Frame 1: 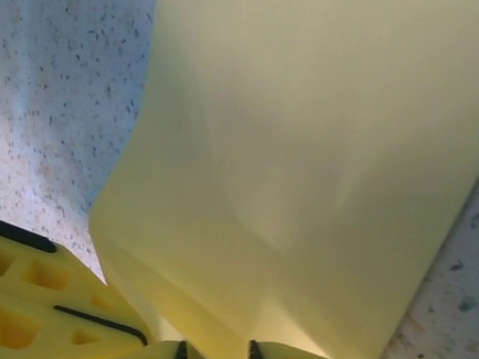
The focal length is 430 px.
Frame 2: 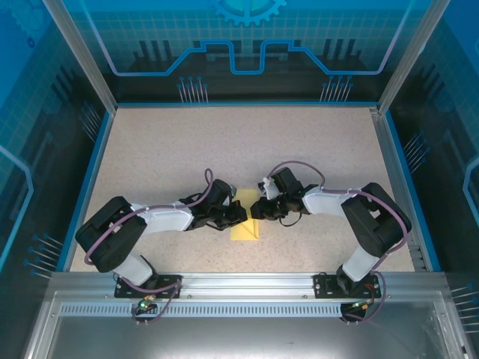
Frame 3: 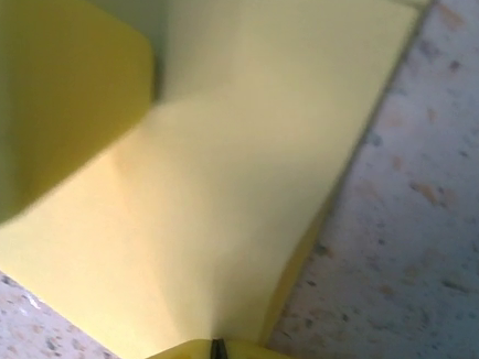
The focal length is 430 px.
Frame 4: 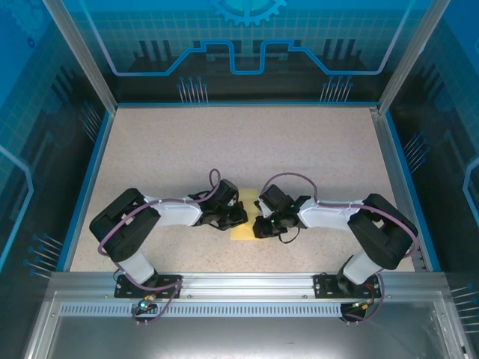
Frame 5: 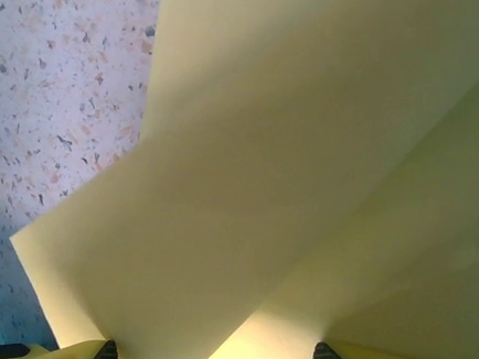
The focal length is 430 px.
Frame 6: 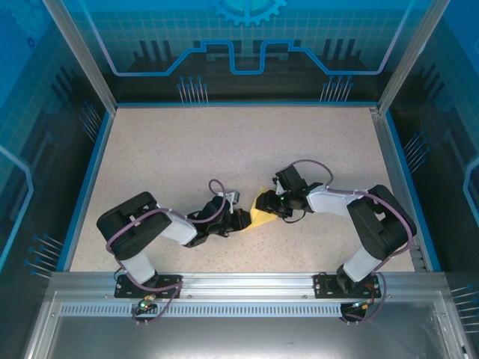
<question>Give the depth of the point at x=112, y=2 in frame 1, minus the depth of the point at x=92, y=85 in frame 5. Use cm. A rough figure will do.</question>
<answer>3 cm</answer>
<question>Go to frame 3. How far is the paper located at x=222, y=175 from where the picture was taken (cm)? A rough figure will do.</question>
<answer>8 cm</answer>
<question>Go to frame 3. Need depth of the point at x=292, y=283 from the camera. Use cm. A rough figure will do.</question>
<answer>8 cm</answer>
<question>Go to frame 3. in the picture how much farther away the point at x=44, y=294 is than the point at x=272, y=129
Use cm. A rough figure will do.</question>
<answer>4 cm</answer>
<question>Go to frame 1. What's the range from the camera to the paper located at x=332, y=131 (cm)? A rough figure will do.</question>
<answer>9 cm</answer>
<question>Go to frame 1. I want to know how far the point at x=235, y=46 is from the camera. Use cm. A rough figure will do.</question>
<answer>11 cm</answer>
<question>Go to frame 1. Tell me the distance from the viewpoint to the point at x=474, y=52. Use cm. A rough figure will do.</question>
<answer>8 cm</answer>
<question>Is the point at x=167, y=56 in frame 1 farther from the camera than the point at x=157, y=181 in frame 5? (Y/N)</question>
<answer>Y</answer>
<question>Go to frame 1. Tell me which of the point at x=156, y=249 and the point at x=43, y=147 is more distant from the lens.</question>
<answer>The point at x=43, y=147</answer>
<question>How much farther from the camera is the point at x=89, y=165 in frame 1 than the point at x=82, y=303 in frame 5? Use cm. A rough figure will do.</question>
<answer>5 cm</answer>
